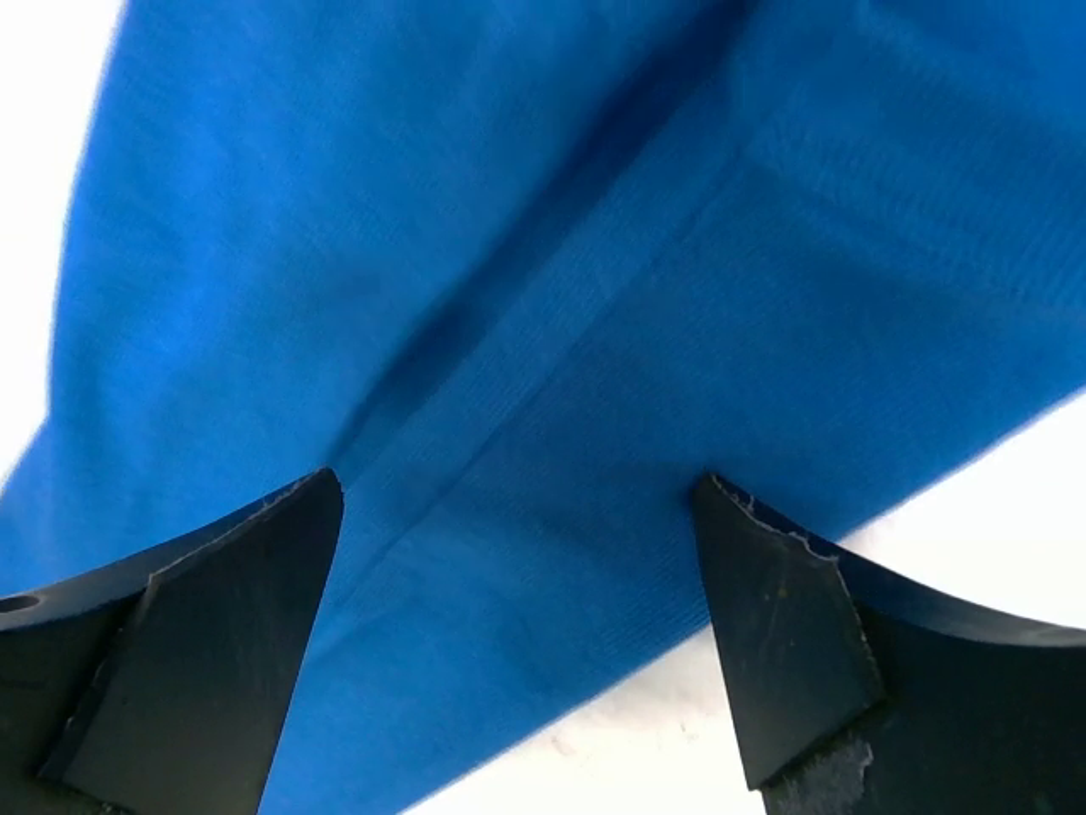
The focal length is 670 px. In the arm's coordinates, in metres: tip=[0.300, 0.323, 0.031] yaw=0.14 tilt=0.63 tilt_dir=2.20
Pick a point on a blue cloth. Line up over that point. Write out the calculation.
Blue cloth: pixel (526, 264)
Where the gripper would land: (520, 486)
Error right in the picture ~ 0.002 m
Error up in the picture ~ 0.050 m
Picture right, in the arm's axes = (cos(yaw), sin(yaw)) = (cos(0.14), sin(0.14)) = (0.990, 0.140)
Picture up, in the arm's axes = (-sin(yaw), cos(yaw)) = (-0.140, 0.990)
Move = error right * picture right + error up * picture up = 0.002 * (0.990, 0.140) + 0.050 * (-0.140, 0.990) = (-0.005, 0.050) m
Target = tip + move = (0.300, 0.323) + (-0.005, 0.050) = (0.295, 0.373) m
Distance to move = sqrt((-0.005)**2 + 0.050**2) = 0.050 m
Already lined up (within 0.02 m)? 0.050 >= 0.02, so no
